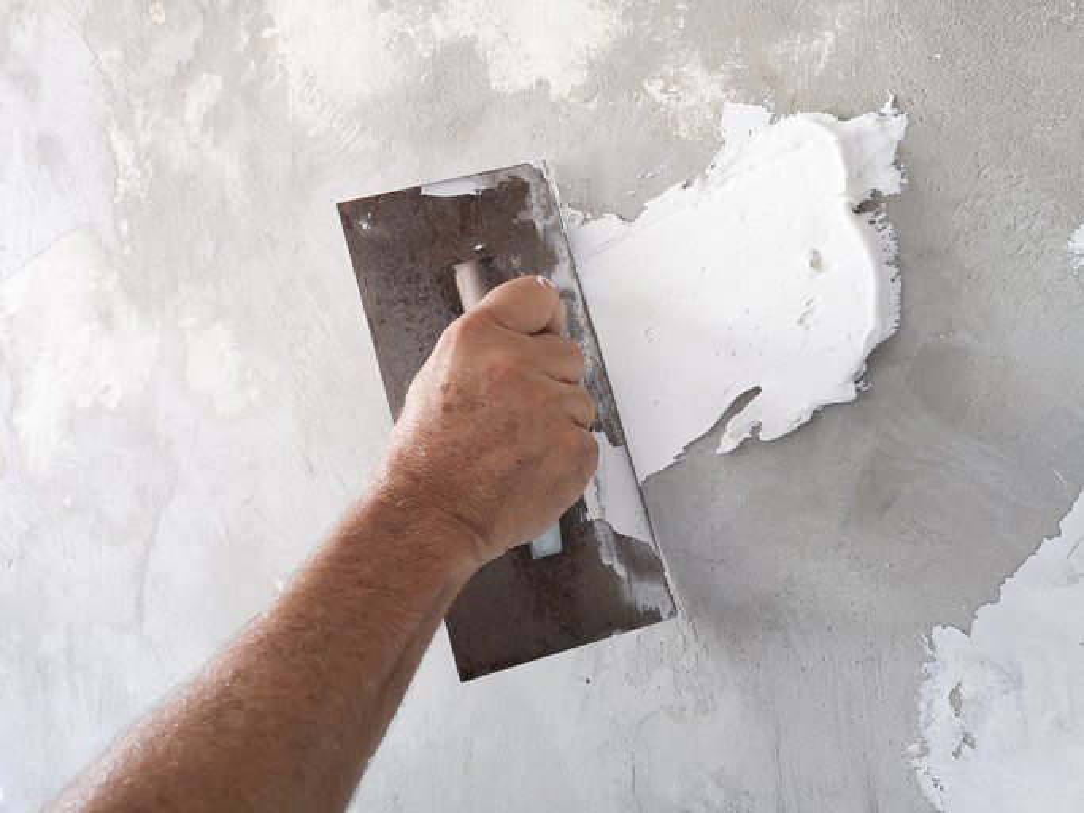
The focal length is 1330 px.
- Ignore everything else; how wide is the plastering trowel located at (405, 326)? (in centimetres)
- Roughly 11.9 centimetres.
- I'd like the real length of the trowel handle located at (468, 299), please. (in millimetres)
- Roughly 164 millimetres.
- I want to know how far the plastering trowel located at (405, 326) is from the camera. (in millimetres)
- Roughly 744 millimetres.
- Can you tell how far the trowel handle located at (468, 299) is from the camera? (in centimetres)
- Roughly 72.7 centimetres.
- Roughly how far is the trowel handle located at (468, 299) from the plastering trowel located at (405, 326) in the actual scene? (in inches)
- Roughly 1.7 inches.
